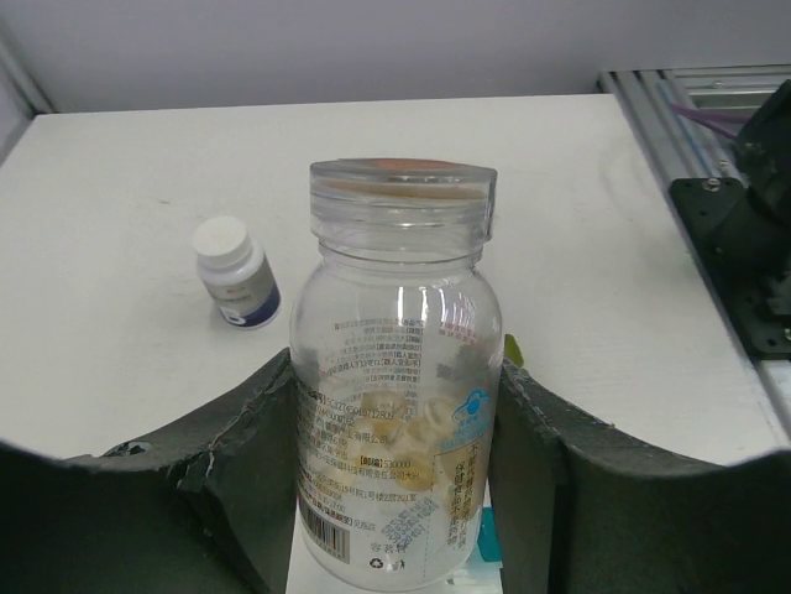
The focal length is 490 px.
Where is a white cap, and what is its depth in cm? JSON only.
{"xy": [220, 240], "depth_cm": 33.8}
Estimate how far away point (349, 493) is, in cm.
10.6
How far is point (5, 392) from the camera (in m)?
0.37
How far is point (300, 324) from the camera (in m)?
0.11
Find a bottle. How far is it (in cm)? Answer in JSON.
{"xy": [397, 327], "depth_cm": 9.6}
